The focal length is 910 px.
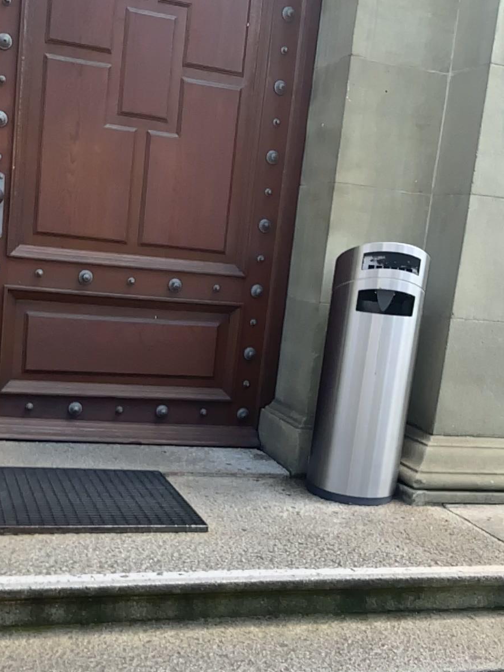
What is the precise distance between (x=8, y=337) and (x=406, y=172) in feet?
6.17

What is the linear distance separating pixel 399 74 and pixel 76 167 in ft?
4.71

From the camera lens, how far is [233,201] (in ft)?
13.9

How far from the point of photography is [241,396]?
173 inches

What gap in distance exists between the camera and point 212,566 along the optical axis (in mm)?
2748

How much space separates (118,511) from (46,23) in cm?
208

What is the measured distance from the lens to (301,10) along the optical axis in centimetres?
417

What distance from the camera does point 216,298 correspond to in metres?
4.26

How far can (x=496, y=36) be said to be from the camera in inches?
149

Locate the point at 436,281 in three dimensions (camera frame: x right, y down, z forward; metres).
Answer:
(0.78, -0.23, 3.88)

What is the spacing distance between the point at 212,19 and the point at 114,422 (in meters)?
1.84

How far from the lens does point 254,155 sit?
13.8ft

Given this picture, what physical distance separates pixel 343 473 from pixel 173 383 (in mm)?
1025

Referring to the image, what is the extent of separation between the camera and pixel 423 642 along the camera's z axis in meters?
2.74

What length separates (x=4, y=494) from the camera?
10.3 feet

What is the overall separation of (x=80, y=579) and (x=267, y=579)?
0.57 metres

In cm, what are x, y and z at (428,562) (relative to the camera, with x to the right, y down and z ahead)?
(61, 78, 310)

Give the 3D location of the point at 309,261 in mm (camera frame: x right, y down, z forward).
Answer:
(255, -330, 4049)
